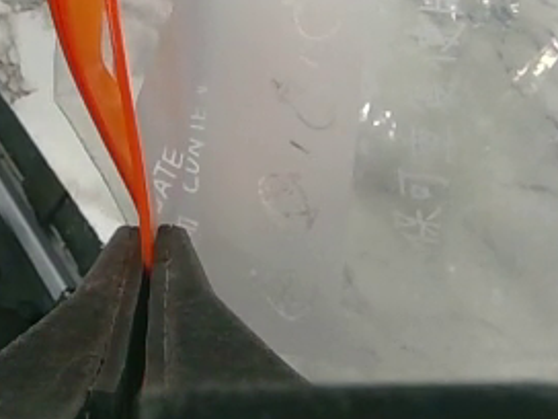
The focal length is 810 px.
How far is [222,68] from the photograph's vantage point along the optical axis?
0.347m

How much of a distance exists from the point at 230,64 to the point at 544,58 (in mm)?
134

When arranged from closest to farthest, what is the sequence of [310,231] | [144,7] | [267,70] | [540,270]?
1. [540,270]
2. [310,231]
3. [267,70]
4. [144,7]

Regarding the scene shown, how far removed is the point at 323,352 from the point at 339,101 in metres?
0.093

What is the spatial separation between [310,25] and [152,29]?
93 mm

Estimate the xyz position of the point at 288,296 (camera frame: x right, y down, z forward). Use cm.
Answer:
(0.3, 3.2, 31.2)

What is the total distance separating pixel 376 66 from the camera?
0.301 metres

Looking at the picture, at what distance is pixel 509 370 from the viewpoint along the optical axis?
10.19 inches

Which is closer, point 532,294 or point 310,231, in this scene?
point 532,294

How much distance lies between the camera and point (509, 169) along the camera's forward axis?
26.6 cm

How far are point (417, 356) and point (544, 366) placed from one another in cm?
4.1

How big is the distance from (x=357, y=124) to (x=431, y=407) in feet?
0.891

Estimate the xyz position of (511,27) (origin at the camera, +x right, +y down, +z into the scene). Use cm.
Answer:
(7.6, -6.0, 27.2)

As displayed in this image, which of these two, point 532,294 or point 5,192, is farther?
point 5,192

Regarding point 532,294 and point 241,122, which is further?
point 241,122

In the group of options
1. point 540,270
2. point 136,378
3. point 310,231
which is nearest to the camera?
point 136,378

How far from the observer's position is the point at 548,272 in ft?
0.838

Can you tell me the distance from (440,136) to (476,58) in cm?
2.9

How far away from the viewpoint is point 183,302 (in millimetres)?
105

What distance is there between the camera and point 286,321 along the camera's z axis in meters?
0.311

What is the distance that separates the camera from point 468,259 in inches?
10.67

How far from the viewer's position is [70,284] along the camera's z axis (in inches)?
15.49

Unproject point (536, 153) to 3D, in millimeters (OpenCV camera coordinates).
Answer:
(80, -18, 262)
